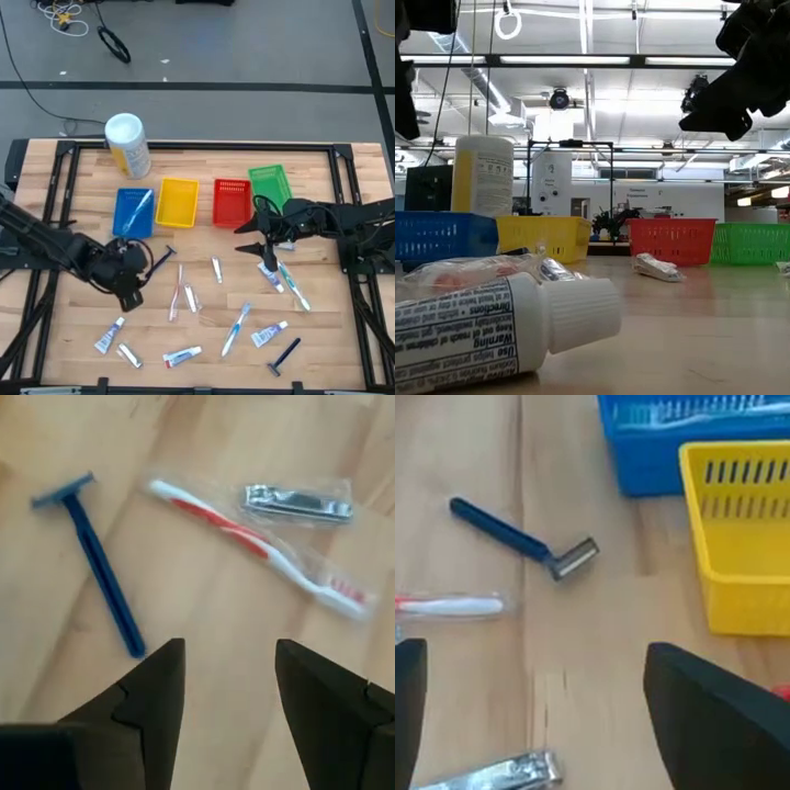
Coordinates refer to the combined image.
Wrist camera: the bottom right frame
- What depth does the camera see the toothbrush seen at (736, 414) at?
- Approx. 36.8 centimeters
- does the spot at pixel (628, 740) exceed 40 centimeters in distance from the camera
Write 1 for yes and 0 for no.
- 0
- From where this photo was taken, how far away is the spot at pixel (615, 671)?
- Approx. 29.8 centimeters
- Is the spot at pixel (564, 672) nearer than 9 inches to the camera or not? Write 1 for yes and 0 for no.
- 0
